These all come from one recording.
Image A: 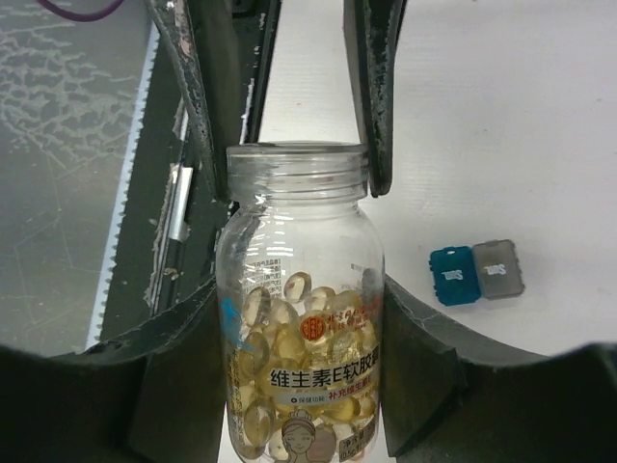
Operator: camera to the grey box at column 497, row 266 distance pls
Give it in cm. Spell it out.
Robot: twenty-six centimetres
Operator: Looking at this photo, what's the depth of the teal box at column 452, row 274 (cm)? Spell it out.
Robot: twenty-six centimetres
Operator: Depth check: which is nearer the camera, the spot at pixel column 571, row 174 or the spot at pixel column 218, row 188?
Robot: the spot at pixel column 218, row 188
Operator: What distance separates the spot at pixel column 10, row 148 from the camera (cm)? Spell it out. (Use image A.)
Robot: forty-two centimetres
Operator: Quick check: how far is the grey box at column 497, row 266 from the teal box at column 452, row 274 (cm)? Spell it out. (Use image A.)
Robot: three centimetres
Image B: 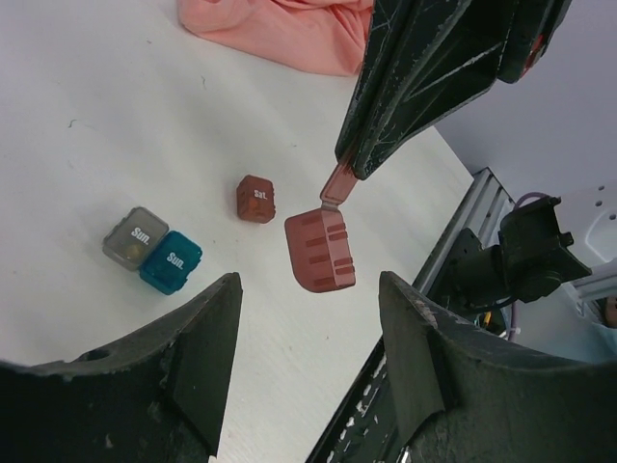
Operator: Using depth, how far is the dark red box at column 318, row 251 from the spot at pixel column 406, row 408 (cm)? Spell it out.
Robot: eight centimetres
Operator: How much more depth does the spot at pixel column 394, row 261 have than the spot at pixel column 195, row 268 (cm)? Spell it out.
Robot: sixteen centimetres
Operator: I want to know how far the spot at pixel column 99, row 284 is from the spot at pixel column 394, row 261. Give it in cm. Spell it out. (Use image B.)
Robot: thirty centimetres
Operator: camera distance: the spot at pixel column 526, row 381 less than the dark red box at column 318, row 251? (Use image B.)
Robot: yes
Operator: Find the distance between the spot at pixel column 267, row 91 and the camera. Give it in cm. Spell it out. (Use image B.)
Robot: forty-two centimetres
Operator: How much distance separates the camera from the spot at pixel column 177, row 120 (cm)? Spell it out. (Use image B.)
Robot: thirty-four centimetres
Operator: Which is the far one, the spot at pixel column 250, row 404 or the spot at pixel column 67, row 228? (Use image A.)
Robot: the spot at pixel column 67, row 228
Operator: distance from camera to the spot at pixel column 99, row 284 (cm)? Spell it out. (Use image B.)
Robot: twenty-four centimetres
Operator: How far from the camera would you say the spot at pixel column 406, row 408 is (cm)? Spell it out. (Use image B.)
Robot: eleven centimetres
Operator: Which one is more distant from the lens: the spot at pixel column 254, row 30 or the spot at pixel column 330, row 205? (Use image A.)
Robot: the spot at pixel column 254, row 30
